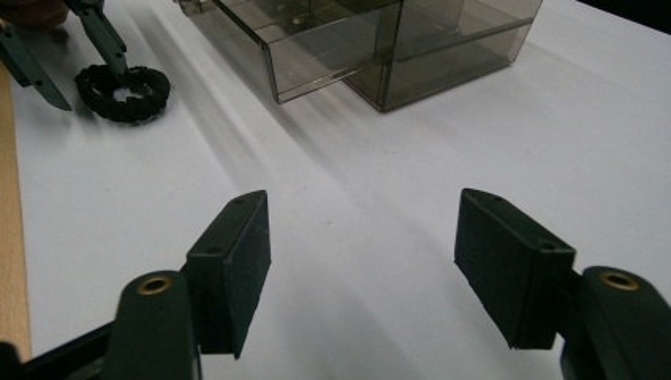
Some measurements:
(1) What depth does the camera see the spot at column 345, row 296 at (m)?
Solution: 0.14 m
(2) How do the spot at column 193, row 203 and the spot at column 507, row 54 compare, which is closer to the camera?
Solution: the spot at column 193, row 203
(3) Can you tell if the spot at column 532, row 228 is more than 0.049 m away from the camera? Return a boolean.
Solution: true
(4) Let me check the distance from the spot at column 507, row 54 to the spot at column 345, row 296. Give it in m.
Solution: 0.22 m
